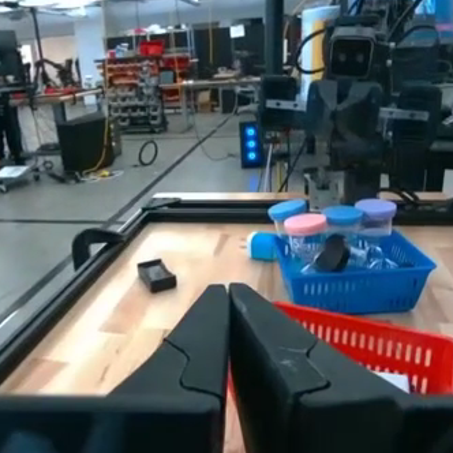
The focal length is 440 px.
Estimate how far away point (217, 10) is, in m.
5.22
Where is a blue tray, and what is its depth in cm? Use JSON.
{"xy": [358, 289], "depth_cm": 45.5}
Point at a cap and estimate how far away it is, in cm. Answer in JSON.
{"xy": [380, 210], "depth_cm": 47.7}
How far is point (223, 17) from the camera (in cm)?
525.6
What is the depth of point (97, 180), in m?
4.36
